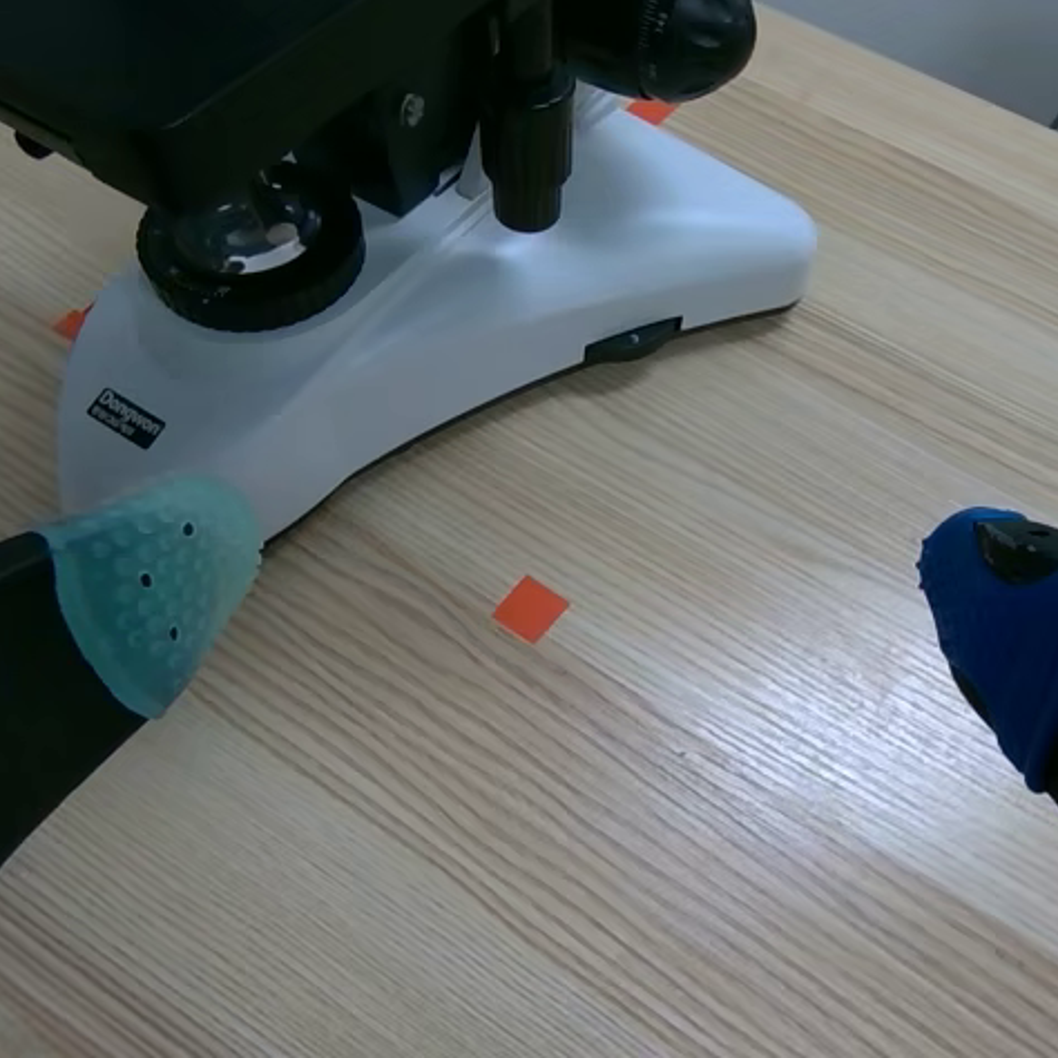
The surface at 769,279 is 1.0 inches above the table.
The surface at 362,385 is 2.1 inches above the table.
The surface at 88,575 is 7.7 inches above the table.
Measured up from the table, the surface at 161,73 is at 7.1 inches.
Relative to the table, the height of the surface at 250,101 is 7.0 inches.
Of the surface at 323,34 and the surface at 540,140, the surface at 323,34 is higher.
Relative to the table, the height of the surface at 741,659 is 0.0 inches.
